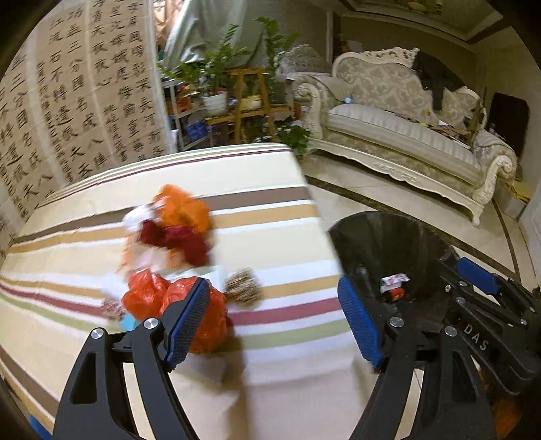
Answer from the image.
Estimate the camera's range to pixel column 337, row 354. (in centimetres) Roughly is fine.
The depth is 12 centimetres.
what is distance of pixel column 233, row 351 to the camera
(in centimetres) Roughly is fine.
I'd estimate 13 centimetres.
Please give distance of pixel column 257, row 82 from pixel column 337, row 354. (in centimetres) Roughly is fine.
Best guess: 133 centimetres.
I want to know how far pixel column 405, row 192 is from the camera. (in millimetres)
I'd estimate 1332 millimetres.
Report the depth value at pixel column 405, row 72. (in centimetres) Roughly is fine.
It's about 121 centimetres away.
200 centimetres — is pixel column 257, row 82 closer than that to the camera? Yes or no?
yes
